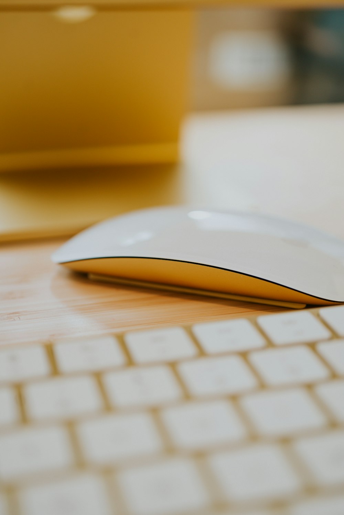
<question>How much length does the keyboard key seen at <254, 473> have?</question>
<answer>It measures roughly 1.6 cm.</answer>
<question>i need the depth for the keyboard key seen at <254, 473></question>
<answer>15.1 cm or so.</answer>
